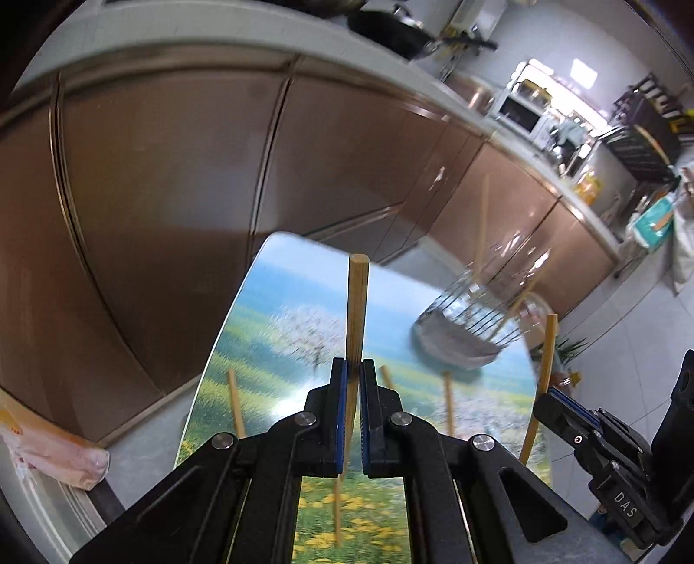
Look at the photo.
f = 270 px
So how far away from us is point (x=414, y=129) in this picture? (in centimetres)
Its depth is about 53.6 cm.
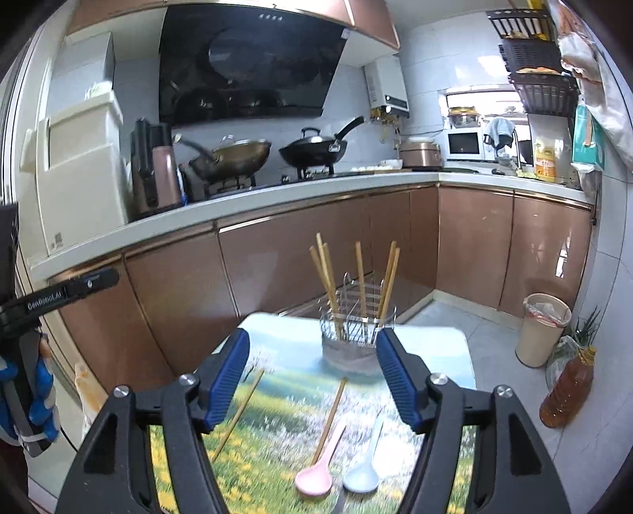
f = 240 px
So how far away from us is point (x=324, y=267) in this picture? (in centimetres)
Its depth is about 41.7 cm.
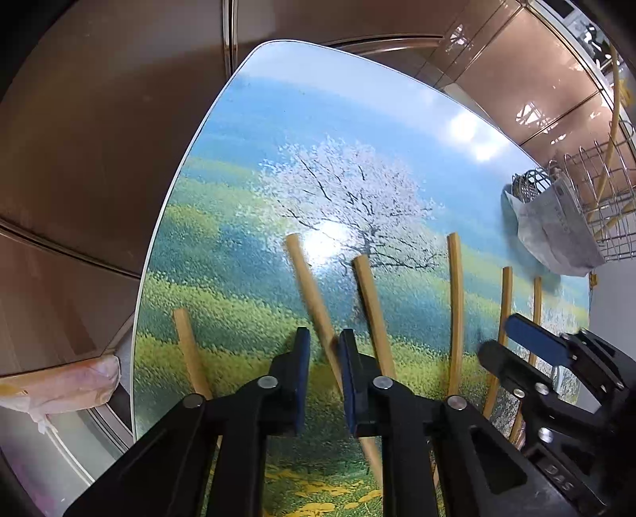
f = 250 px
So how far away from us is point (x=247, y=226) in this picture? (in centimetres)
Its depth is about 13.7 cm.
